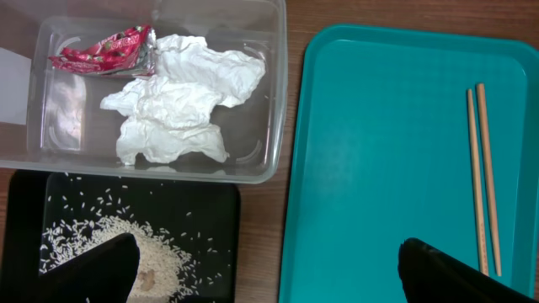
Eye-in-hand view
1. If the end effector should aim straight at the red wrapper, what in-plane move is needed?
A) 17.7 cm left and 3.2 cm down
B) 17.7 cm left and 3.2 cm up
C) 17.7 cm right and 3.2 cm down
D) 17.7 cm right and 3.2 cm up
B
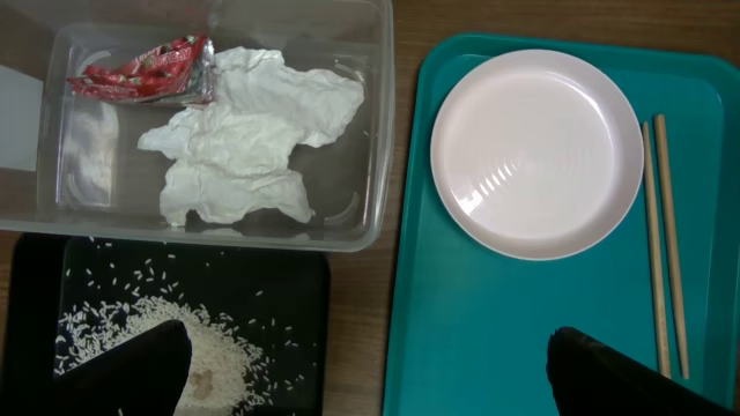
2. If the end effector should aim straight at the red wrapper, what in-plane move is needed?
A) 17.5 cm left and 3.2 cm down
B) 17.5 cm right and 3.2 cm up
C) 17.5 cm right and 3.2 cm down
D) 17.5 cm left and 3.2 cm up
D
